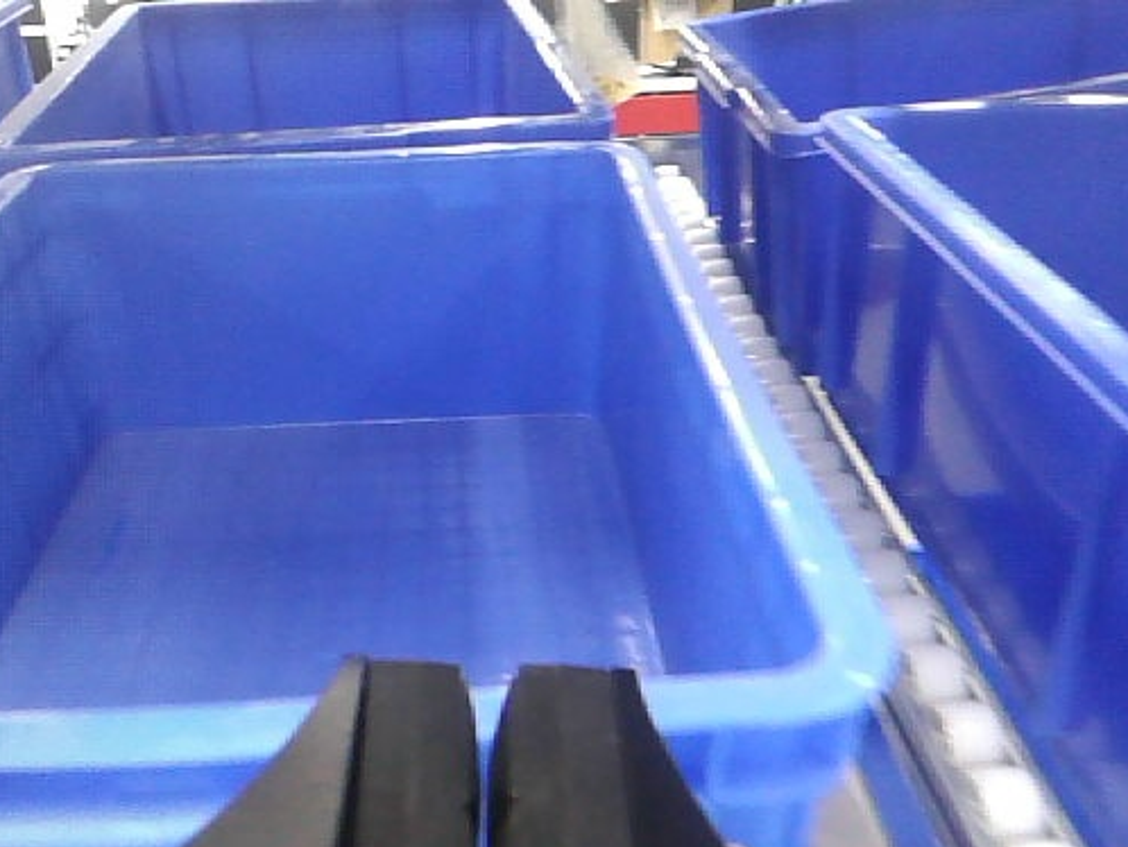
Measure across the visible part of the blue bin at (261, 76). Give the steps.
Real span ~ 34.3 cm
Endpoints: (36, 89), (567, 60)
Span in the image = sqrt((567 - 36)**2 + (89 - 60)**2) = 532 px
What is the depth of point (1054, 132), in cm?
63.2
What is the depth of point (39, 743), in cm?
23.2
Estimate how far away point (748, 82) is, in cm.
74.9
